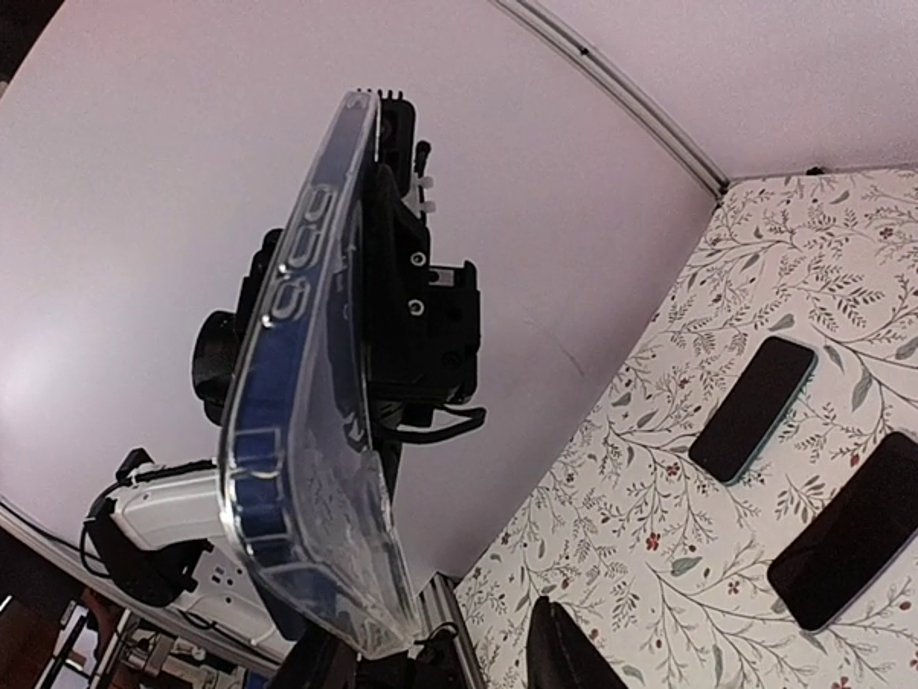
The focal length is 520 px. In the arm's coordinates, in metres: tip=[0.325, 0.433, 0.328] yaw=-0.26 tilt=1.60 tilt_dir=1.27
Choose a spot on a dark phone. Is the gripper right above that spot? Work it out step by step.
Dark phone: pixel (760, 397)
Going straight down, the gripper lands at: (440, 629)
Offset right in the picture ≈ 0.093 m
Offset up in the picture ≈ 0.299 m
Picture right, in the arm's axes = (cos(yaw), sin(yaw)) = (cos(-0.26), sin(-0.26)) = (0.966, -0.257)
Picture up, in the arm's axes = (-sin(yaw), cos(yaw)) = (0.257, 0.966)
Move = offset right × picture right + offset up × picture up = 0.093 × (0.966, -0.257) + 0.299 × (0.257, 0.966) = (0.167, 0.265) m
New position = tip + move = (0.325, 0.433) + (0.167, 0.265) = (0.492, 0.698) m
Length of the move = √(0.167² + 0.265²) = 0.313 m
Lined up (within 0.02 m)? 0.313 ≥ 0.02, so no
